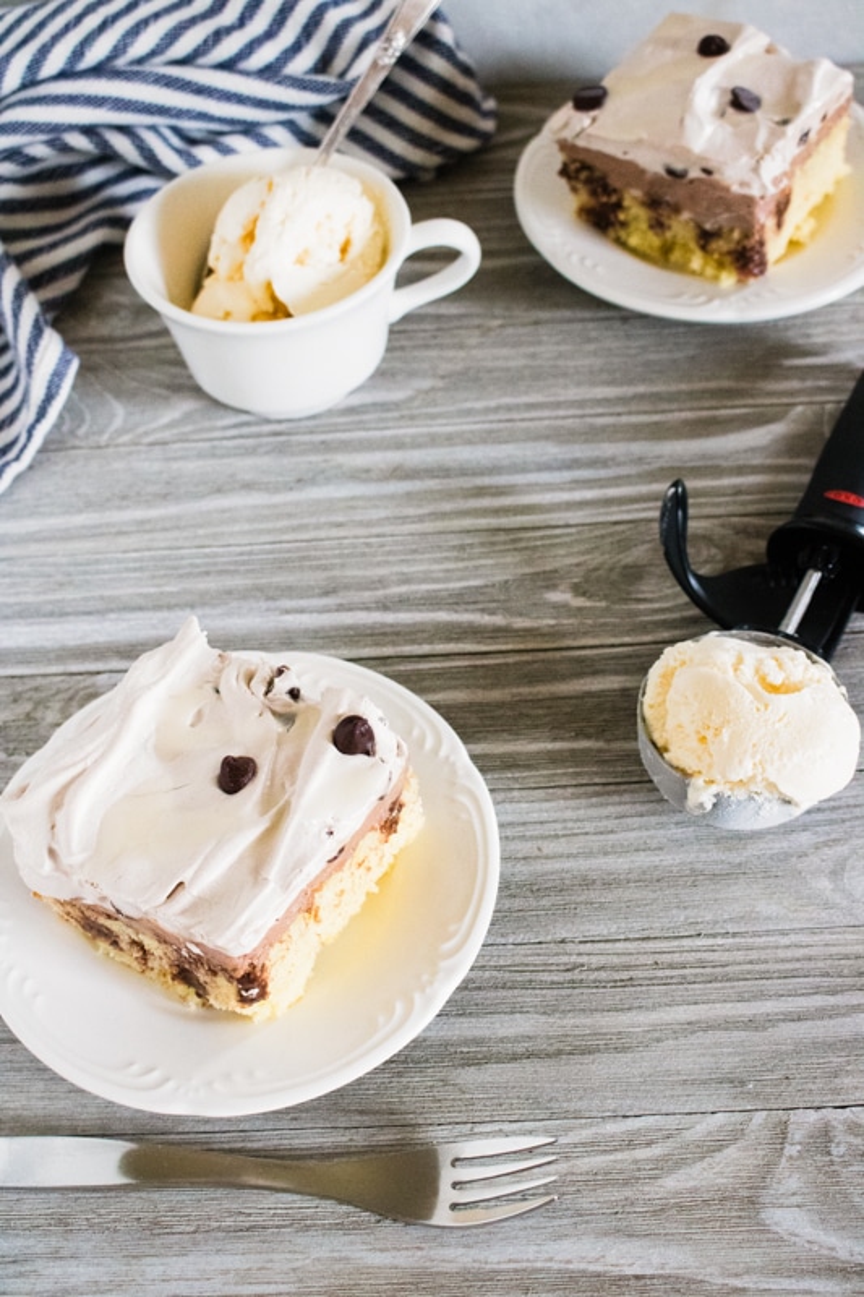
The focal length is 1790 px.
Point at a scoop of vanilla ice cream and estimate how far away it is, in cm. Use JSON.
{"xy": [751, 720], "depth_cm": 45.4}
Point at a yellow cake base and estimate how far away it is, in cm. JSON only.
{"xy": [282, 955], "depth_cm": 43.1}
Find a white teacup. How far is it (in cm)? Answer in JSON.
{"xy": [297, 341], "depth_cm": 53.9}
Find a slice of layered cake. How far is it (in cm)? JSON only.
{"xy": [707, 146], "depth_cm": 56.2}
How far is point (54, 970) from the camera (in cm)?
44.3
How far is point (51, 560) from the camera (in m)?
0.556
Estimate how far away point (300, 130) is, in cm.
63.3
